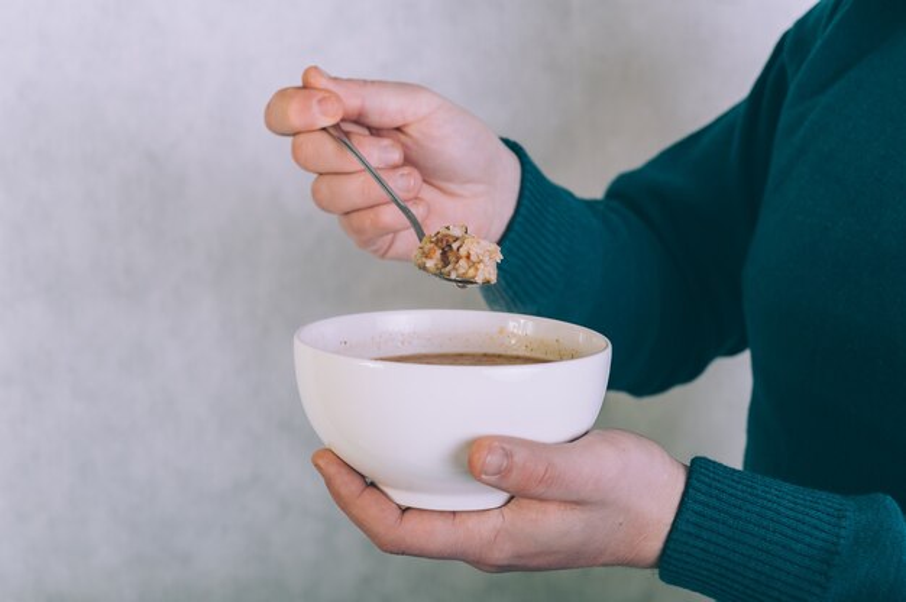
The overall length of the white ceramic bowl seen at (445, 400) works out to 12.7 centimetres.
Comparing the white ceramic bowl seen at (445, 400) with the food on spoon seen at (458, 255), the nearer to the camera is the white ceramic bowl.
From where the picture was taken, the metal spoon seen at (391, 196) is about 68.8 centimetres away.
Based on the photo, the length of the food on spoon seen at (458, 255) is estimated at 4.0 centimetres.
